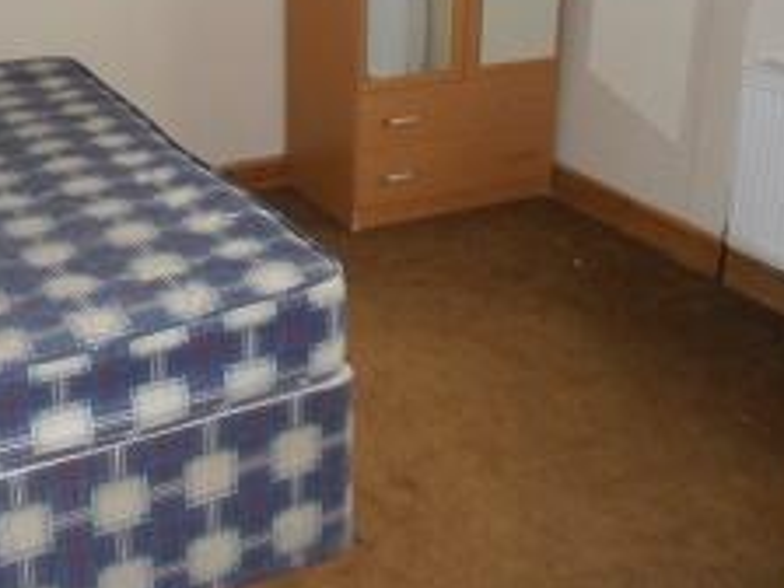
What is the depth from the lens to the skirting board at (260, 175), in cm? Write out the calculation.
Opposite edges: (224, 175), (288, 163)
Real size across the line of sight ≈ 23.6 cm
Size in the image = √((288 - 224)² + (175 - 163)²) = 65 px
Focal length ≈ 1090 px
Distance from the camera = focal length · real size / size in the image = 1090 · 23.6 / 65 = 395.8 cm
